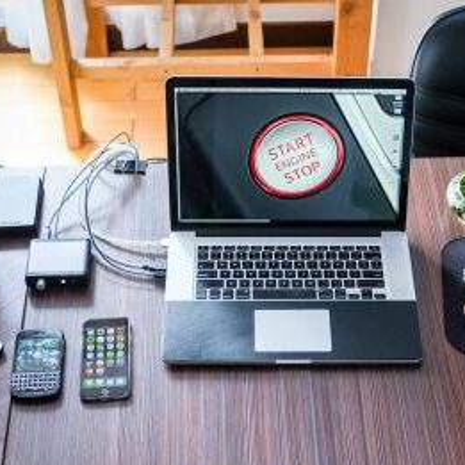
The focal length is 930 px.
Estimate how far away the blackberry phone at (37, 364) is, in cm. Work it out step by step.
Edge pixels: (37, 329), (37, 400)
Physical size across the view ≈ 9.3 cm
Apparent size = 400 − 329 = 71 px
Depth = focal length × physical size / apparent size = 930 × 9.3 / 71 = 121.8 cm
